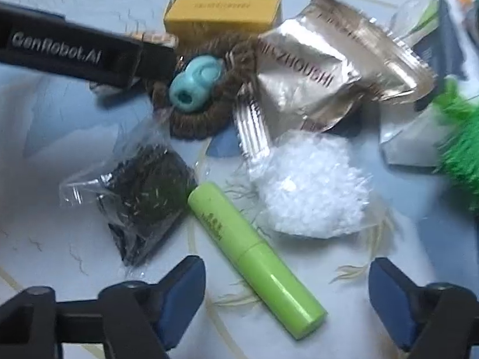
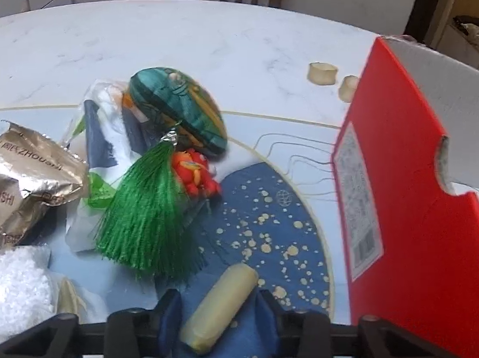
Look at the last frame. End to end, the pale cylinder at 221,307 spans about 4.9 cm.
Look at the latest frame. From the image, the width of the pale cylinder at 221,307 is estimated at 1.6 cm.
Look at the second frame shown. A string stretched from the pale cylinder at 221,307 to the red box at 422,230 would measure 9.5 cm.
